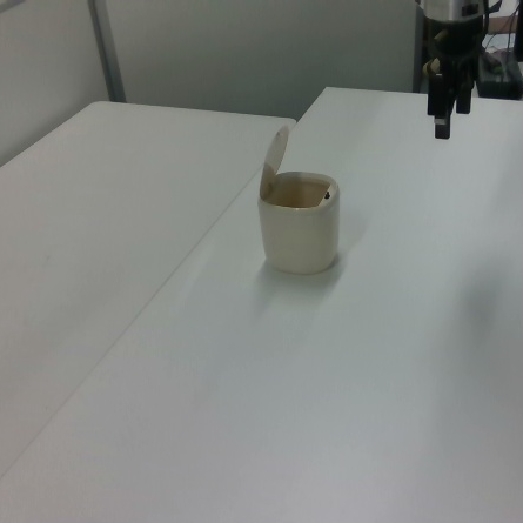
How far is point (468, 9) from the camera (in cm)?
95.7
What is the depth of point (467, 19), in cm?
96.6
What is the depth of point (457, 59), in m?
1.005
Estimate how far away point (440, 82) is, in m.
1.001
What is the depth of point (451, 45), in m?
0.995
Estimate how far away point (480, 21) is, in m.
0.996
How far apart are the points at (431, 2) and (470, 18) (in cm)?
5.6
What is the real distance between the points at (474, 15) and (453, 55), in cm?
5.9
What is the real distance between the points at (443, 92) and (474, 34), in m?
0.086
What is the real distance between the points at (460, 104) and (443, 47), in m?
0.143
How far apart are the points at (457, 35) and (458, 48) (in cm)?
1.8
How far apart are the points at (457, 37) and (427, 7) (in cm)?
5.8
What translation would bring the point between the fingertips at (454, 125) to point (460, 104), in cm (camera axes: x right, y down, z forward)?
1.4, -3.8, 2.2
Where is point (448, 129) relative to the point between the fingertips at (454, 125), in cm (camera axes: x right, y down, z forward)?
-2.0, 1.7, -4.6
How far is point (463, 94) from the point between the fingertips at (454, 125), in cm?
5.3
